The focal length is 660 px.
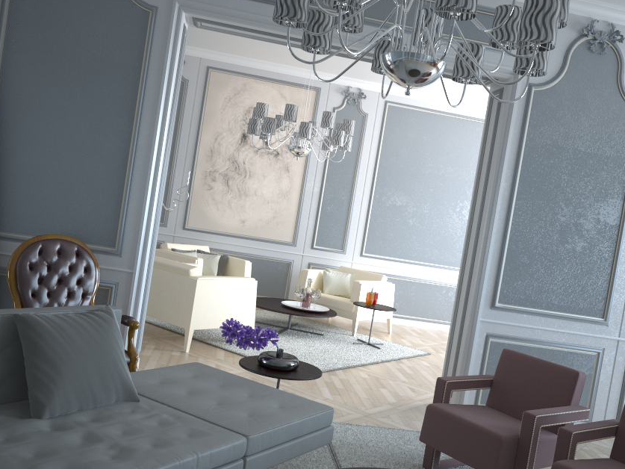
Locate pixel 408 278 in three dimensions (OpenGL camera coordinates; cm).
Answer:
(114, -53, -783)

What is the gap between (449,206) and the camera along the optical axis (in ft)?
25.8

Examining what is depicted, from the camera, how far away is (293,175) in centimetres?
762

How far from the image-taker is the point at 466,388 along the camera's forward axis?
3.28 metres

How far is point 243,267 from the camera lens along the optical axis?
693 cm

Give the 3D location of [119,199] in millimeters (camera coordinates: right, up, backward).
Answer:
(-1111, 199, -3861)

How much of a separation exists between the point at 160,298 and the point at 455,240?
13.1 ft

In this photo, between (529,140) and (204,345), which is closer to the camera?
(529,140)

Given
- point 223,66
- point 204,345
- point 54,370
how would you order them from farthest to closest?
point 223,66, point 204,345, point 54,370

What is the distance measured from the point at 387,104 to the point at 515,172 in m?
3.75

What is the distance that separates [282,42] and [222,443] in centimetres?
273

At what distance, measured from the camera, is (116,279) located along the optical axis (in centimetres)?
388

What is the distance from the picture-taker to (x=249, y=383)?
296 centimetres

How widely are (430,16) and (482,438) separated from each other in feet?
5.89

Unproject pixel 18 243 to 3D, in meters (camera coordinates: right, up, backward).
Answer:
(-1.66, -0.05, -3.81)

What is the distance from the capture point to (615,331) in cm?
428

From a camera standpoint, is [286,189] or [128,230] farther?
[286,189]

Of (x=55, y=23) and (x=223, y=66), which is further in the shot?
(x=223, y=66)

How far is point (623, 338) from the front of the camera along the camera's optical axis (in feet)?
14.1

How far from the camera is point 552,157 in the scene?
4.17 m

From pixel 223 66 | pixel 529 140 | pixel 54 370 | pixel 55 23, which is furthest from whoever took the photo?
pixel 223 66

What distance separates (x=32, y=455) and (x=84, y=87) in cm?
245

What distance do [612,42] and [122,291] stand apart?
3400 millimetres
